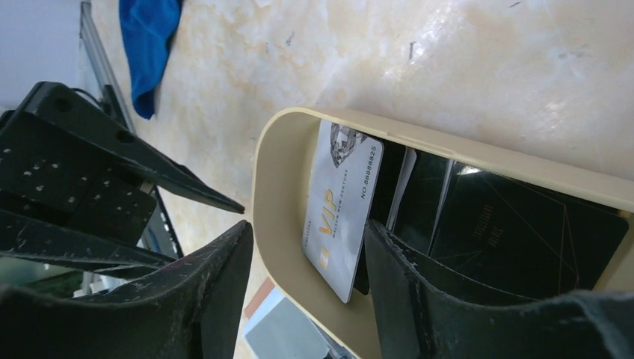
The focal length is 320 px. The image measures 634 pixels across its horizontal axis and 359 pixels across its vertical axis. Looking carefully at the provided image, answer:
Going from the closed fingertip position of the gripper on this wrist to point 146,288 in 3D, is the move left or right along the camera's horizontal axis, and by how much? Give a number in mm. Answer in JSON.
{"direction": "left", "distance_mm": 35}

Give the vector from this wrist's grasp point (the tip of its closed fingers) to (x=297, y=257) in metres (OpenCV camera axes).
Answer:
(-0.008, 0.024, 0.039)

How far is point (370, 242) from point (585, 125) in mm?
86

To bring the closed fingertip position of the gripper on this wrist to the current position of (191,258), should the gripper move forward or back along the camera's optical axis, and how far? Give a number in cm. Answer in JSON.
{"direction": "back", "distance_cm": 5.3}

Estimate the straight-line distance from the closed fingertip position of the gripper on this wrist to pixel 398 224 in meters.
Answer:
0.041

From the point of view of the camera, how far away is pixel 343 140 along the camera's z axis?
155 mm

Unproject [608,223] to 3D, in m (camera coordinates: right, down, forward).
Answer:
(0.092, 0.013, 0.101)

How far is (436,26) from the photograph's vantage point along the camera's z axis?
0.462 feet

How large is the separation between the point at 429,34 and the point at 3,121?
0.220m

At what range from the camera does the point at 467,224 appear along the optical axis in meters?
0.131

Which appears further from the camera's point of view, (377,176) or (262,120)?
(262,120)

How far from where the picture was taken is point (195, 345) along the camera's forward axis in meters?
0.076

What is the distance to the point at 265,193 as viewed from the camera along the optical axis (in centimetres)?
18.2

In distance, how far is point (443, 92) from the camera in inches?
5.63

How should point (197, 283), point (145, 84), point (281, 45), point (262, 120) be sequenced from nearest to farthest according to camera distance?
point (197, 283) → point (281, 45) → point (262, 120) → point (145, 84)

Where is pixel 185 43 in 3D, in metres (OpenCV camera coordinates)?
(-0.133, -0.139, 0.323)

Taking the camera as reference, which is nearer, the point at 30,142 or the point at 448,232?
the point at 448,232

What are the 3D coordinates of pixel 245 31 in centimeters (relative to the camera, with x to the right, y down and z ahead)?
(-5.4, -11.4, 24.4)

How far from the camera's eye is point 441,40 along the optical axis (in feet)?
0.460

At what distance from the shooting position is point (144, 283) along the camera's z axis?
7.7 cm

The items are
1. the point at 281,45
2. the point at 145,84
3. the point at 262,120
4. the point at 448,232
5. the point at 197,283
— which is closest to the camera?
the point at 197,283

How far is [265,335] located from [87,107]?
195 mm

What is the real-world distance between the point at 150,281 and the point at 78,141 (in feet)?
0.499

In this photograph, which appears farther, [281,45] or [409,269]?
[281,45]

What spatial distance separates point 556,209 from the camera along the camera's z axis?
0.360ft

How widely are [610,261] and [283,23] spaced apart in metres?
0.206

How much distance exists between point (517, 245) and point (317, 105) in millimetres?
131
